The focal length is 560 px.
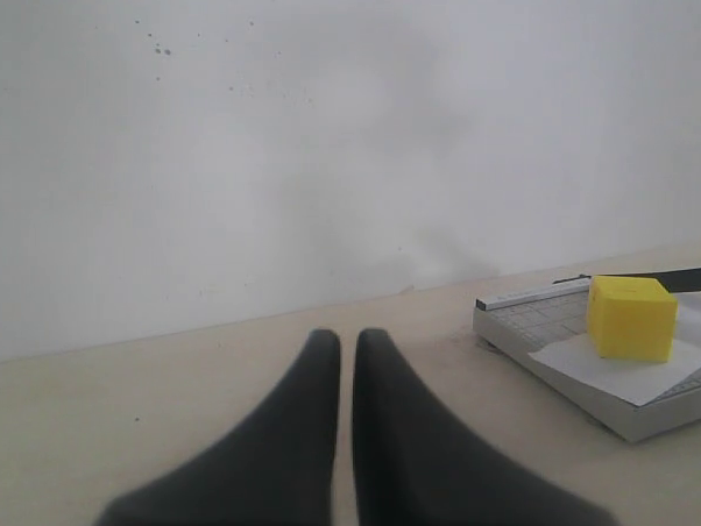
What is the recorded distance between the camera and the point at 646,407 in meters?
0.464

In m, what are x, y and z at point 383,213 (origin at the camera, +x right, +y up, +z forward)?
(0.044, 0.065, 0.731)

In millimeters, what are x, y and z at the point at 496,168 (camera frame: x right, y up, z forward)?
(201, 131, 770)

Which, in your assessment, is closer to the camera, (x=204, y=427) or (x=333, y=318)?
(x=204, y=427)

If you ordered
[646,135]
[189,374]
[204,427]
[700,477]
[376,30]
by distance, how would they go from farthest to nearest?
1. [646,135]
2. [376,30]
3. [189,374]
4. [204,427]
5. [700,477]

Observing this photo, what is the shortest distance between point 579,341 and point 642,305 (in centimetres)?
7.4

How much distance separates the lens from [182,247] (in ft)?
2.144

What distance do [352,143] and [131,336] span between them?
35.2 cm

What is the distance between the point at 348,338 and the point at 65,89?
15.80 inches

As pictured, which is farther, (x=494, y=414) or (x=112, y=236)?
(x=112, y=236)

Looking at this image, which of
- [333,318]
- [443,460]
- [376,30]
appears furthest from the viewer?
[333,318]

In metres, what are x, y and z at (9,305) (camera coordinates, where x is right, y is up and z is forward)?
(-0.368, -0.045, 0.613)

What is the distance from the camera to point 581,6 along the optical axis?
733 mm

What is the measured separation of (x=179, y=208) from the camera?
2.090 ft

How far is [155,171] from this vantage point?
61.6 cm

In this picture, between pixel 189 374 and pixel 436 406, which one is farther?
pixel 189 374

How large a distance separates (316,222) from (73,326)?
30.2cm

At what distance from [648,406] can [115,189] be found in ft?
1.813

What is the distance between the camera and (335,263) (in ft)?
2.396

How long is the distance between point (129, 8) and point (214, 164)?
0.176 metres

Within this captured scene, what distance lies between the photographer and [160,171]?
61.7 cm

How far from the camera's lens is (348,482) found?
0.442 metres

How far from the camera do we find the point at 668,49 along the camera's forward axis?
2.652 ft
